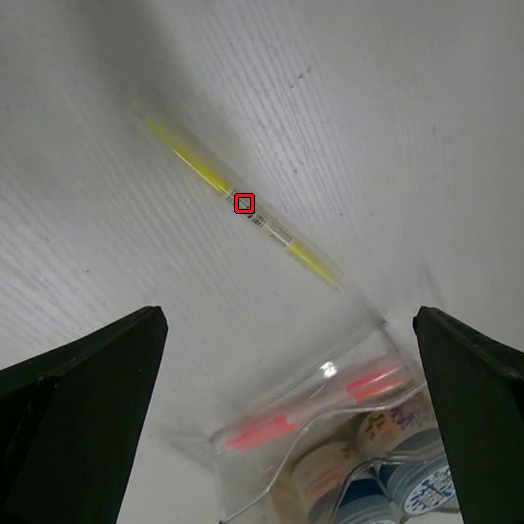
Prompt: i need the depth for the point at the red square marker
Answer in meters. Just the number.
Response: 0.214

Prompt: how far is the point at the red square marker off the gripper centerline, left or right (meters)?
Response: left by 0.025

